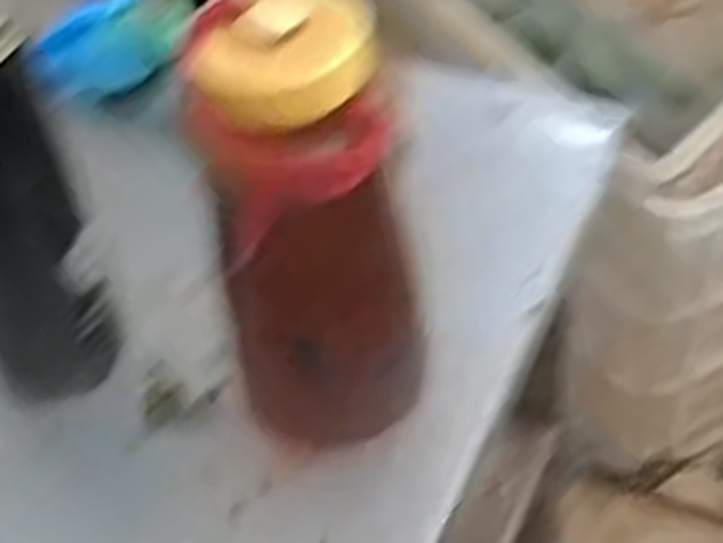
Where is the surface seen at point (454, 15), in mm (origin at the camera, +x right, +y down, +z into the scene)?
(68, -188, 985)

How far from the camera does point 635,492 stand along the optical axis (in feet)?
3.594

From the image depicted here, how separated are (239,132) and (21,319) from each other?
0.563ft

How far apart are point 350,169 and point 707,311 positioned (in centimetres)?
54.1

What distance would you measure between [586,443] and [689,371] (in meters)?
0.104

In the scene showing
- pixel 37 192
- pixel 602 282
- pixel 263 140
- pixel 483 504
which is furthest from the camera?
pixel 602 282

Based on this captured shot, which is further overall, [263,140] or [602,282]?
[602,282]

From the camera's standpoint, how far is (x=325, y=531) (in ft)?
1.857

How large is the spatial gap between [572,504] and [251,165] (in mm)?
745

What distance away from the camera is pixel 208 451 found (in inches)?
23.22

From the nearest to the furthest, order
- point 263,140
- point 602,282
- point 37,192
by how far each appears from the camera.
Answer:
point 263,140, point 37,192, point 602,282

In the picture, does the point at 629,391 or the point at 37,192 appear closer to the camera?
the point at 37,192

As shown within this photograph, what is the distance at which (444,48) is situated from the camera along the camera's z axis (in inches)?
38.98

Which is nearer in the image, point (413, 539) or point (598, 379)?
point (413, 539)

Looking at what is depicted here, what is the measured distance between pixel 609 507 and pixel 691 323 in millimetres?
219

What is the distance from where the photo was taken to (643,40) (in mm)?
974

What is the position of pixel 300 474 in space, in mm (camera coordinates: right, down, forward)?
(-26, 88, 576)

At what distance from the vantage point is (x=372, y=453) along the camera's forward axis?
578 mm

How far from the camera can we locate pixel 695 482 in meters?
1.112

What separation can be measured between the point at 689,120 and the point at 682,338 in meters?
0.157

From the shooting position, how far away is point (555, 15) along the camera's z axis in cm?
98.2

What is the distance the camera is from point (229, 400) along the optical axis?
0.606 metres

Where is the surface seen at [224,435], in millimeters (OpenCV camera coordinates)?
(-61, 73, 594)
